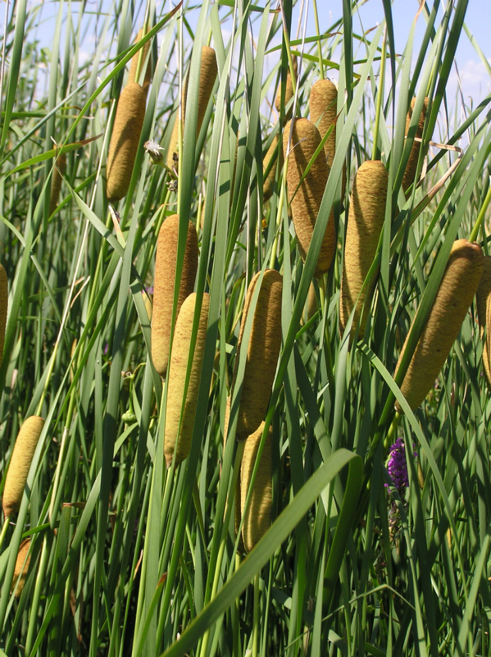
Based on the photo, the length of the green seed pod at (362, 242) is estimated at 11.0 cm.
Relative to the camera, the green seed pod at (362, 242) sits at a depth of 49.4 cm.
